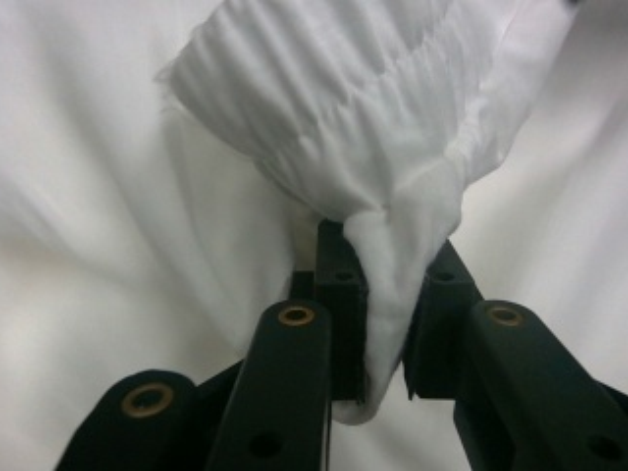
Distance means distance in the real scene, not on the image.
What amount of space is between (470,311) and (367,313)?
1.9cm

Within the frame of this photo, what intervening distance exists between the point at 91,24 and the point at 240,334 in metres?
0.170

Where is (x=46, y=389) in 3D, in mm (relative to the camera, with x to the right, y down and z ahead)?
(-86, 50, 140)

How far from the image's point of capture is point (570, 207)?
169 millimetres

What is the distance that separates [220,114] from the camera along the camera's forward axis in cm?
9.1

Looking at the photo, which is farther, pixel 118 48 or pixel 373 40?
pixel 118 48

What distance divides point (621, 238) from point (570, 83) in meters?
0.083

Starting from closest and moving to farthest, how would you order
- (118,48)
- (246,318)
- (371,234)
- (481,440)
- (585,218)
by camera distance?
(481,440), (371,234), (246,318), (585,218), (118,48)

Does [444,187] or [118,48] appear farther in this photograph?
[118,48]

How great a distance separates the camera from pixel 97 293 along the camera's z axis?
0.505 ft

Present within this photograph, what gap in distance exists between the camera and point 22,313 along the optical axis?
151 millimetres

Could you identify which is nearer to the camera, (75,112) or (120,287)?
(120,287)

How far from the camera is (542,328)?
2.62 inches

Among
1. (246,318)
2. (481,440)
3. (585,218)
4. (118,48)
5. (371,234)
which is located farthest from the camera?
(118,48)

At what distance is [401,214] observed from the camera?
85mm

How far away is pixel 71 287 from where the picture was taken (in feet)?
0.508

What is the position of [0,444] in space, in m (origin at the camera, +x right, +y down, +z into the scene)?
(-0.095, 0.064, 0.134)

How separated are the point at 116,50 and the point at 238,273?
0.131 meters

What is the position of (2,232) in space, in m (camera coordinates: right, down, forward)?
(-0.116, -0.001, 0.164)

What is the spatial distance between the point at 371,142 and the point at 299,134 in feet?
0.049

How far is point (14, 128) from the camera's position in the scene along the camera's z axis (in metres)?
0.183

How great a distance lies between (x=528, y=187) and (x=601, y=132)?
50mm

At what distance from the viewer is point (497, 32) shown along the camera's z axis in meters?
0.093
